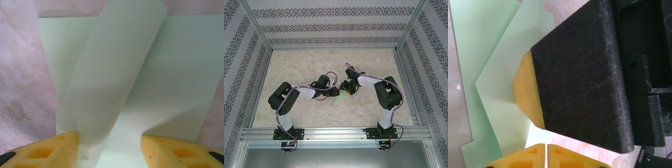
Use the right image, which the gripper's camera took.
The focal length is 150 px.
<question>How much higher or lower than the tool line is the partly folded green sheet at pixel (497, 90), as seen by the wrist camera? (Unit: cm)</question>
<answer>2.8 up</answer>
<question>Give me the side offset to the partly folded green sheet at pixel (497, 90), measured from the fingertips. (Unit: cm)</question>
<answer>3.5 to the left</answer>
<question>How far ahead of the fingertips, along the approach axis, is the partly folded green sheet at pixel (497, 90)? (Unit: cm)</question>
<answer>2.9</answer>
